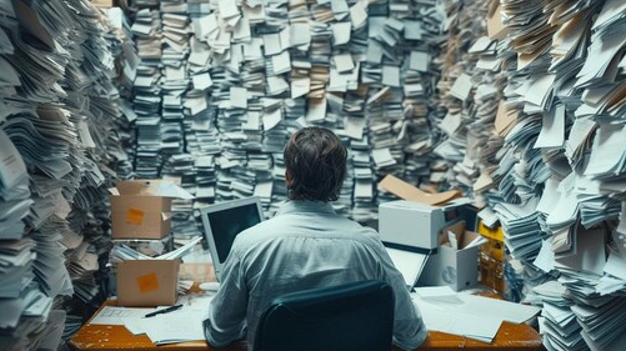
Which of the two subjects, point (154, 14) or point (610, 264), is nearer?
point (610, 264)

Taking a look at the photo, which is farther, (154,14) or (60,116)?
(154,14)

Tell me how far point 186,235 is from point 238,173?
538 millimetres

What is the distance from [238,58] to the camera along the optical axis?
3.45 m

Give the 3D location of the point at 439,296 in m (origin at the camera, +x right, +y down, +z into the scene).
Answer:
(0.51, 0.49, 2.09)

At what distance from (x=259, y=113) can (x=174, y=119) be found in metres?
0.57

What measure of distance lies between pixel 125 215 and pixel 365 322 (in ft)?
4.07

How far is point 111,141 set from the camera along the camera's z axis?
8.87 feet

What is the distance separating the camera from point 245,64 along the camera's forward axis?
3.48 metres

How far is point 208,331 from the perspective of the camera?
159 centimetres

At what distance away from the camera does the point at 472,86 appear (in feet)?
9.17

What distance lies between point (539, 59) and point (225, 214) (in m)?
1.28

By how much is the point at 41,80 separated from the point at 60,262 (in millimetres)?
515

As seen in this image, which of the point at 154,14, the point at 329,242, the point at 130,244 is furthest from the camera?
the point at 154,14

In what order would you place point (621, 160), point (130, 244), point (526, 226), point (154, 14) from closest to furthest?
point (621, 160) < point (526, 226) < point (130, 244) < point (154, 14)

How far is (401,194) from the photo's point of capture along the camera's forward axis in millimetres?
3057

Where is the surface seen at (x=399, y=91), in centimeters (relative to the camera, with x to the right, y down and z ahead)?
(60, -59, 358)

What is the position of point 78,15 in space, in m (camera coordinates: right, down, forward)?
(-0.79, -0.54, 1.70)

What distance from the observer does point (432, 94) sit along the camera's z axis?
3.60 m

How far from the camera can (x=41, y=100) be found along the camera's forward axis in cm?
132

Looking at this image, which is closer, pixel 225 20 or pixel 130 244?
pixel 130 244

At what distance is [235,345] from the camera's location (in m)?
1.60

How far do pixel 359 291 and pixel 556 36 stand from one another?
95 centimetres
